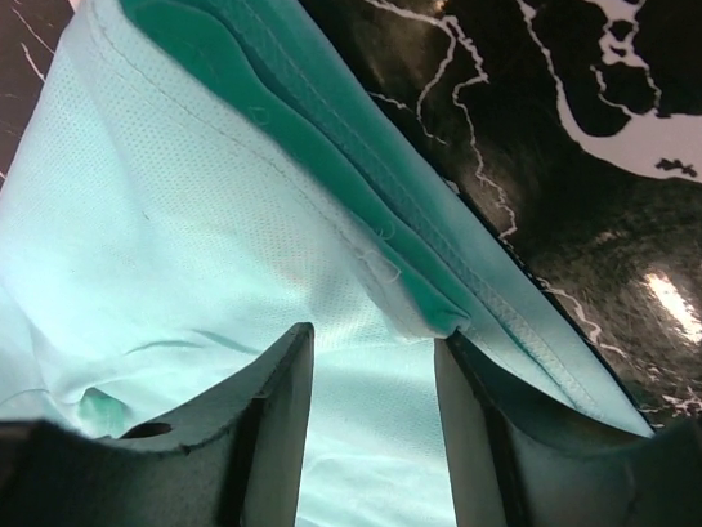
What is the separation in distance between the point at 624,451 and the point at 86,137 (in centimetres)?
15.1

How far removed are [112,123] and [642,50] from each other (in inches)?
4.64

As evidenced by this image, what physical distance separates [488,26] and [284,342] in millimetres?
84

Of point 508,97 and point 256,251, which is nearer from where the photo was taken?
point 508,97

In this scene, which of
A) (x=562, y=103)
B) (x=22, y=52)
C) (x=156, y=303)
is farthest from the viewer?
(x=156, y=303)

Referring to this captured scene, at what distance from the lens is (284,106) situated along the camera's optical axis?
11.1 centimetres

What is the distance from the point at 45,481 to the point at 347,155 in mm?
91

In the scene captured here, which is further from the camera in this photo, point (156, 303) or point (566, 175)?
point (156, 303)

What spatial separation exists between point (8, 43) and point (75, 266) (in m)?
0.090

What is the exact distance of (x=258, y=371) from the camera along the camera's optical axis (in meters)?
0.106

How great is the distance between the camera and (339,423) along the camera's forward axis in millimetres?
223

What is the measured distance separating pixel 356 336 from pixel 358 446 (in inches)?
3.91

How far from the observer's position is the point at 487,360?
0.360 ft

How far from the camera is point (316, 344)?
174mm

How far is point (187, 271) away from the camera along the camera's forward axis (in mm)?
171

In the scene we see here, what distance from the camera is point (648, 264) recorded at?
10.3cm

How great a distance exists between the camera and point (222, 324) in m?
0.195

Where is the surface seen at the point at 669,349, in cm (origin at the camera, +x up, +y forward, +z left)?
(-2.1, 11.8, -7.8)

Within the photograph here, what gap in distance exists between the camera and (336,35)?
9.8 centimetres

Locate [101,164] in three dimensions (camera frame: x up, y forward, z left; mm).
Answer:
(29, 150, 73)

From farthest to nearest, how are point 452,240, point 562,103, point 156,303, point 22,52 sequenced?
1. point 156,303
2. point 22,52
3. point 452,240
4. point 562,103

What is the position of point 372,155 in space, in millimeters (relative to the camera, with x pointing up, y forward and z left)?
(24, 113, -5)

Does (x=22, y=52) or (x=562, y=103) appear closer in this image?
(x=562, y=103)
